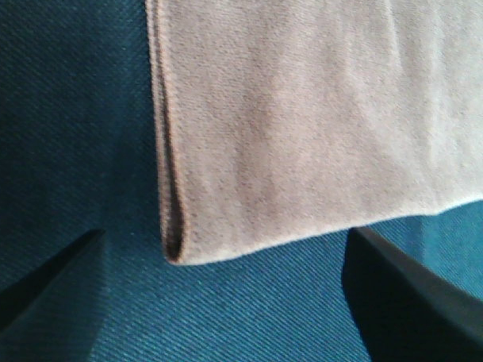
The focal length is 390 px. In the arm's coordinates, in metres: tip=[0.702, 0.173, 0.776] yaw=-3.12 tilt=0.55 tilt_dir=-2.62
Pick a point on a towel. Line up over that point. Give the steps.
Towel: pixel (308, 116)
Spot straight below the gripper: (175, 221)
Gap right in the picture ≈ 0.070 m
Gap up in the picture ≈ 0.042 m
Picture right, in the arm's axes = (cos(yaw), sin(yaw)) = (cos(-3.12), sin(-3.12)) = (-1.000, -0.022)
Picture up, in the arm's axes = (-sin(yaw), cos(yaw)) = (0.022, -1.000)
Move = gap right × picture right + gap up × picture up = 0.070 × (-1.000, -0.022) + 0.042 × (0.022, -1.000) = (-0.069, -0.044) m
Target = tip + move = (0.702, 0.173) + (-0.069, -0.044) = (0.633, 0.129) m
Distance to move = √((-0.069)² + (-0.044)²) = 0.082 m
Lined up before moving (within 0.02 m)? 0.082 ≥ 0.02, so no
